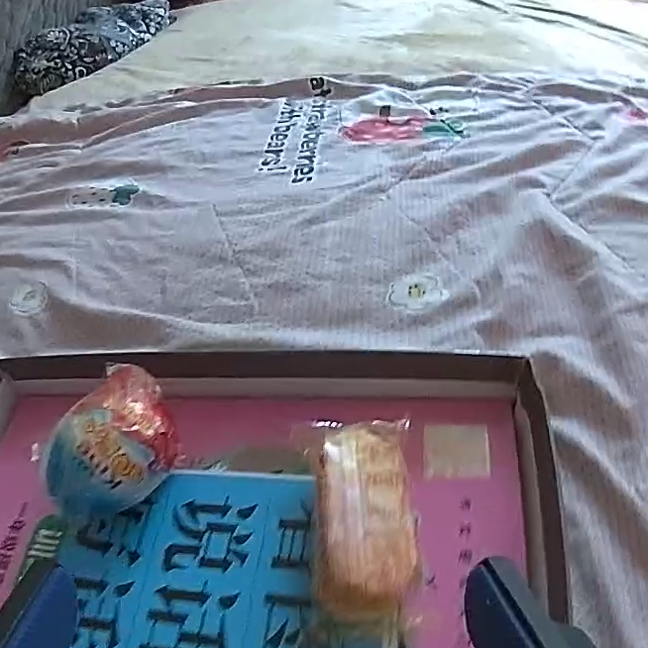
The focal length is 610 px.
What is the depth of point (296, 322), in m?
0.360
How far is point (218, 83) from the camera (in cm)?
67.5
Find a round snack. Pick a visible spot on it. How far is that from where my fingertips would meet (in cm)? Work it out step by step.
Where the fingertips would meet: at (280, 572), depth: about 12.9 cm
Round snack: at (112, 447), depth: about 26.6 cm
Ahead = object depth - fingertip depth = 26.6 - 12.9 = 13.7 cm
Right of the fingertips: about -7.4 cm
Down from the fingertips: about -1.7 cm
Straight-line distance = sqrt(ahead^2 + right^2 + down^2) = sqrt(13.7^2 + (-7.4)^2 + (-1.7)^2) = 15.7 cm
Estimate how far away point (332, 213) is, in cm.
42.3
